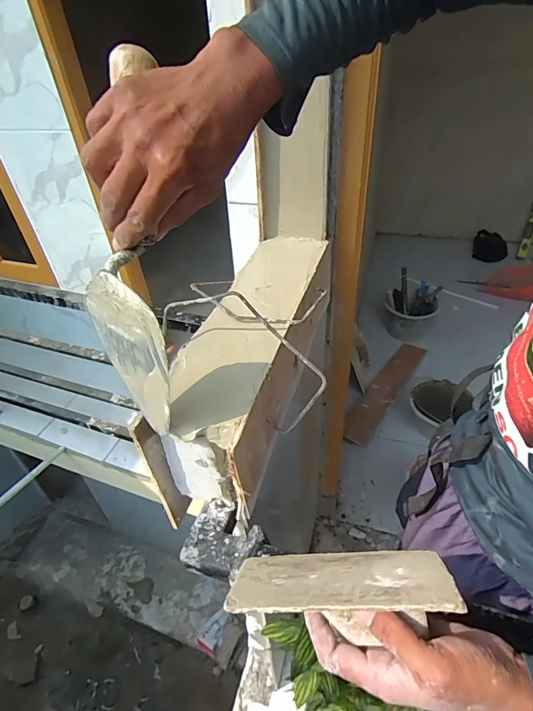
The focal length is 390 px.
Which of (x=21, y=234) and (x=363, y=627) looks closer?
(x=363, y=627)

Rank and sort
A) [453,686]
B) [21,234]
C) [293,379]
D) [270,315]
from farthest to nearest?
[21,234], [293,379], [270,315], [453,686]

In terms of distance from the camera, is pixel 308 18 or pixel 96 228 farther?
pixel 96 228

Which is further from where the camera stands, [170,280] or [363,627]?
[170,280]

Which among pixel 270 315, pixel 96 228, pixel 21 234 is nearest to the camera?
pixel 270 315

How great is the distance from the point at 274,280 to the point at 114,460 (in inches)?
58.06

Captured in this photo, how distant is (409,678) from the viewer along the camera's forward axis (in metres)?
0.274

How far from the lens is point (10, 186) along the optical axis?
69.10 inches

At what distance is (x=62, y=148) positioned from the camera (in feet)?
5.028

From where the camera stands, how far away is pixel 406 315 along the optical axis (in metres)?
1.952

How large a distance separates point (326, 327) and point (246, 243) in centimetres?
24.9

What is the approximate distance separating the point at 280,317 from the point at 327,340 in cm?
39.9

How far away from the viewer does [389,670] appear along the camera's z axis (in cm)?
28.4

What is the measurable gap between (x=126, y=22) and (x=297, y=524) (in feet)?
5.063

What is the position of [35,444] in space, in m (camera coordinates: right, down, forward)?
(-1.115, 0.431, 1.898)

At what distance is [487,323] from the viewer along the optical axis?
2.037 meters

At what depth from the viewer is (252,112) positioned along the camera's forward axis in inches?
11.23

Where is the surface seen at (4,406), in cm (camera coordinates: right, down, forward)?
(-132.6, 26.0, 199.1)

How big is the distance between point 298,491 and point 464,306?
1.458 metres

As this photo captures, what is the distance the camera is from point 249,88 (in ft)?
0.902

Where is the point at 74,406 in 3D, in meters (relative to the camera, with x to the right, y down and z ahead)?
(-0.837, 0.222, 1.712)

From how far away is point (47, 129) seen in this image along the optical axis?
1.520 meters

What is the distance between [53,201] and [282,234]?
1.435 m
